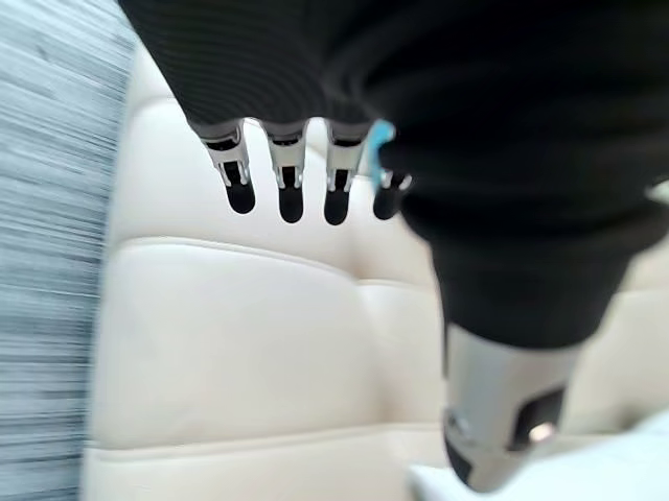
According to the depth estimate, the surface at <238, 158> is 13.8 cm from the camera.
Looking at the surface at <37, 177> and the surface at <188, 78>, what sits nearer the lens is the surface at <188, 78>.
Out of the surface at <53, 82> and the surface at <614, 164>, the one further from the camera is the surface at <53, 82>.
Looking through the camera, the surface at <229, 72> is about 7.1 cm away.
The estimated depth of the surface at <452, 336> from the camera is 6.9 cm.
